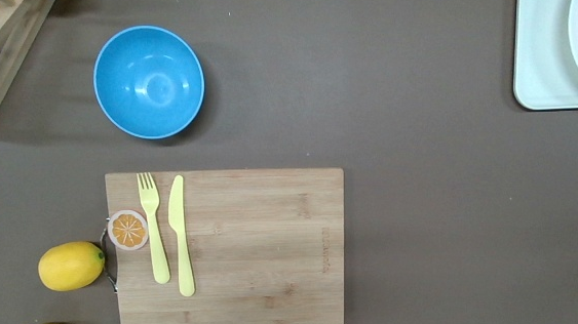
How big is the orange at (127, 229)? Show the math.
True size ≈ 5.5 cm
Opposite edges: (127, 210), (127, 249)
Apparent size = 249 − 210 = 39 px
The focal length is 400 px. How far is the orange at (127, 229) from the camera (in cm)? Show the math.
Depth = focal length × true size ÷ apparent size = 400 × 5.5 ÷ 39 = 56.4 cm
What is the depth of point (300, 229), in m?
0.57
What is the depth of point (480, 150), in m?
0.57
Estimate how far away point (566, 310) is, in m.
0.62
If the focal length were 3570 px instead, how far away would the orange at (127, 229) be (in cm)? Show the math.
Depth = focal length × true size ÷ apparent size = 3570 × 5.5 ÷ 39 = 503.5 cm
